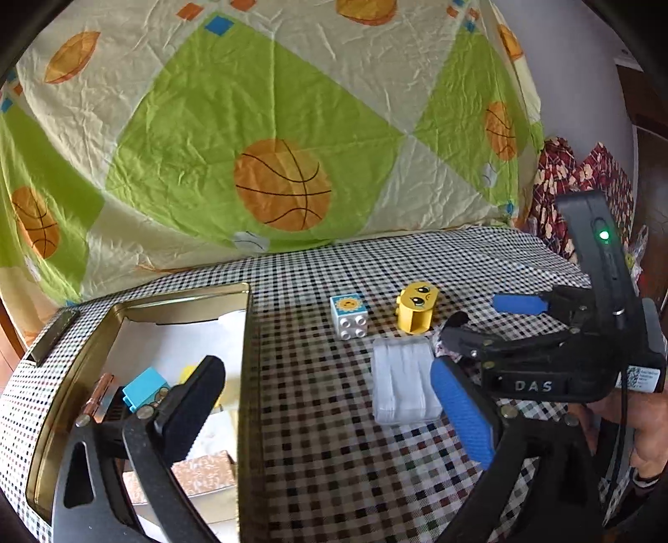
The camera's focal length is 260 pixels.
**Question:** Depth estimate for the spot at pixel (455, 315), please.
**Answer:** About 0.216 m.

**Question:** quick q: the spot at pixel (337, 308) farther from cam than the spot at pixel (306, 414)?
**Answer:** Yep.

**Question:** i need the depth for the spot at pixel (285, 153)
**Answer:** About 0.357 m.

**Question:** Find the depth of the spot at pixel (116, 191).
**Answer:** About 0.294 m.

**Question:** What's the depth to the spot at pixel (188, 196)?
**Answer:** About 0.341 m.

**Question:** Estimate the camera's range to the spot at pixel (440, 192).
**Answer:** About 0.471 m.

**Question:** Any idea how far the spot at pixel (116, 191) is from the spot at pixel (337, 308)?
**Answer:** About 0.402 m.

